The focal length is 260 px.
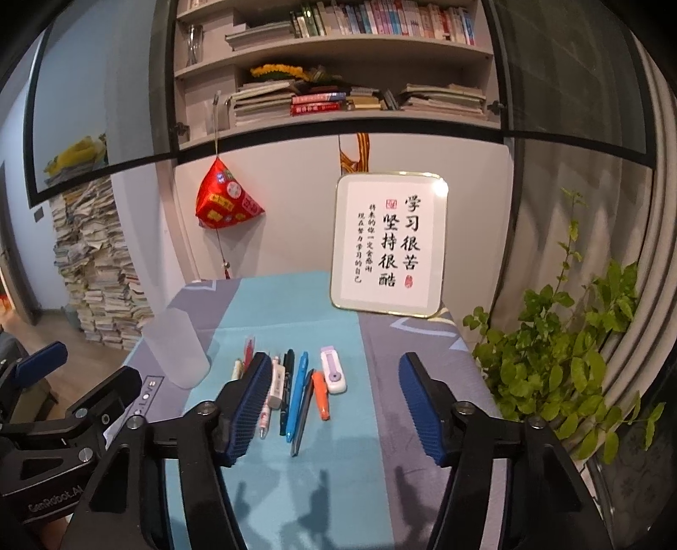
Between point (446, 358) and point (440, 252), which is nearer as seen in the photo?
point (446, 358)

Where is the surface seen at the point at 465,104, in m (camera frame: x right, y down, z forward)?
(0.428, -0.611, 0.625)

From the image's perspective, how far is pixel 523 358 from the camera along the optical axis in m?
0.438

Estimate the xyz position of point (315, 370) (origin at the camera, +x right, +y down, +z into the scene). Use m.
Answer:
(-0.028, 0.109, 0.337)

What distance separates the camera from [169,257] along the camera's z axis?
2.373ft

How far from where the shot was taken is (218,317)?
461 mm

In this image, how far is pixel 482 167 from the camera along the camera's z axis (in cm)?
62.4

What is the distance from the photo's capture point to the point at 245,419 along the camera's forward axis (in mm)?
76

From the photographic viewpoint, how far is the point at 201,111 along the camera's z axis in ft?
2.028

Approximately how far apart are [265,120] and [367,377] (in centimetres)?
72.1

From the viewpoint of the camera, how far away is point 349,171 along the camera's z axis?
64.2 cm

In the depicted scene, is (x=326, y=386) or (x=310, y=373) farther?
(x=310, y=373)

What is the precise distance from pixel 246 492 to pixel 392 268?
38.1 centimetres

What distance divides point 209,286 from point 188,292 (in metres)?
0.056

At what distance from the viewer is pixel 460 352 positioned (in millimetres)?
341

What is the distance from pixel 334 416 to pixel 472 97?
956 millimetres

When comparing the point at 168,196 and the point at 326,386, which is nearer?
the point at 326,386
